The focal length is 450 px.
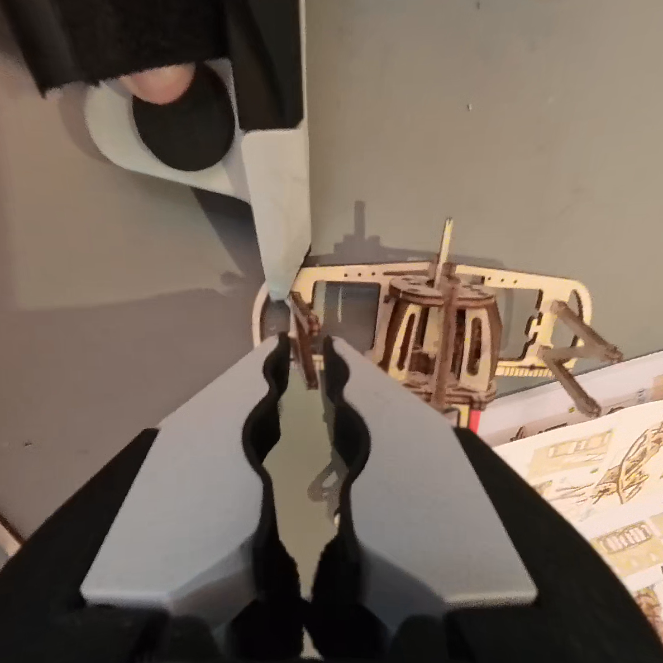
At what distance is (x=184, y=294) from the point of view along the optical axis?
0.553 ft

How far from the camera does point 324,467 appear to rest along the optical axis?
19.7 centimetres

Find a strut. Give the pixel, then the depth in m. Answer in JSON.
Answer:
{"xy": [306, 345], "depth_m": 0.150}

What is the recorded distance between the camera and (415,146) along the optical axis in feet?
0.612

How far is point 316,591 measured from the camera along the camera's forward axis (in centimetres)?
20.3

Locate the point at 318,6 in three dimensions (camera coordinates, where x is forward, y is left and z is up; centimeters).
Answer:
(16.9, 0.5, 10.7)

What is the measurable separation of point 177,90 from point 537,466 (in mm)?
195

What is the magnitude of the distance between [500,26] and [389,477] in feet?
0.602

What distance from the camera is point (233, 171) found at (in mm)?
131

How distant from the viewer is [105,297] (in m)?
0.161

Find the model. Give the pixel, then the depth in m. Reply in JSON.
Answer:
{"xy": [436, 322], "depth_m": 0.161}

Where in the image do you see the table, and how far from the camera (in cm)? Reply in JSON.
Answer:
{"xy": [587, 84], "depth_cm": 20.4}

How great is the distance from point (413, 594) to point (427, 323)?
0.111 metres

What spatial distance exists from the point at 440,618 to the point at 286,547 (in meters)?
0.157

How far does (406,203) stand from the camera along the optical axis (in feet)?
0.621

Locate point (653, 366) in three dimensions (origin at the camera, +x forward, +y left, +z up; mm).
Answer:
(237, -163, -20)

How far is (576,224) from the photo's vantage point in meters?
0.214
